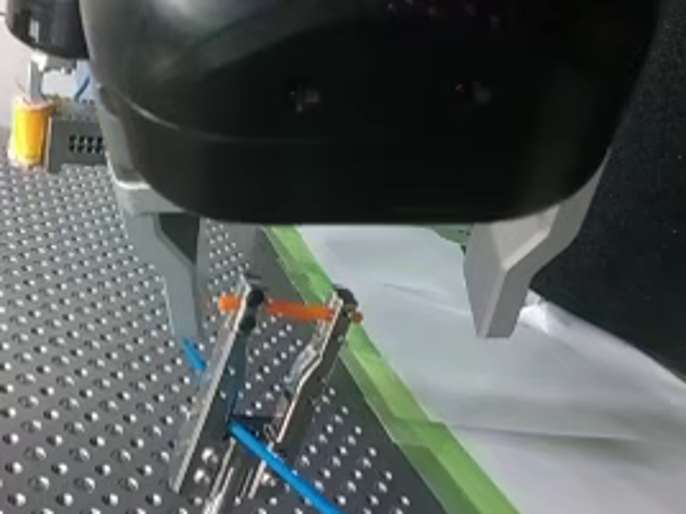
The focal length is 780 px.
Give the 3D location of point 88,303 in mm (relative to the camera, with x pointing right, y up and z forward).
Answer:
(-164, -30, 490)

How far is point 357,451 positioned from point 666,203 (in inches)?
19.51

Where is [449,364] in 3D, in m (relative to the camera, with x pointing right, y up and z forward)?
(0.083, -0.085, 0.615)

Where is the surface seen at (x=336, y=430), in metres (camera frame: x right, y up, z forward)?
(-0.004, -0.103, 0.457)

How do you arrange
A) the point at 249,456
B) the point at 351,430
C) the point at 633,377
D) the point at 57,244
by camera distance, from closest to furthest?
the point at 249,456, the point at 351,430, the point at 57,244, the point at 633,377

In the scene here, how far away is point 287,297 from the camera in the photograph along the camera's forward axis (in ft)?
1.997

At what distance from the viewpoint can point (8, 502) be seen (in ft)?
1.025

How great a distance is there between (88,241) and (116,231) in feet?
0.128

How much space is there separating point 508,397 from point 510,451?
88 mm

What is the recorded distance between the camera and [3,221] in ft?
1.828

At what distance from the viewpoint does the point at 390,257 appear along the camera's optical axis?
80.9 cm

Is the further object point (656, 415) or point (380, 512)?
point (656, 415)

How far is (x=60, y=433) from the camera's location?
36.3 centimetres

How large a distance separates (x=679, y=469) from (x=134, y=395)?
405 millimetres

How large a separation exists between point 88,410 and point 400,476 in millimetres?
176

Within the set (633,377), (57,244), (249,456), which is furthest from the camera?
(633,377)

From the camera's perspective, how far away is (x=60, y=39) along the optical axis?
0.984 feet

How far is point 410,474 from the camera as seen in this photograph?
44.5 cm

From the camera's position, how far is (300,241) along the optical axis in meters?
0.743

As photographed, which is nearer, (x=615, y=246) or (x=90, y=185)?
(x=90, y=185)

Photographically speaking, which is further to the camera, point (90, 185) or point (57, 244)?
point (90, 185)

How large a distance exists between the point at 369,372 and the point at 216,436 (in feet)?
1.167

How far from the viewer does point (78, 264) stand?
53.3 centimetres
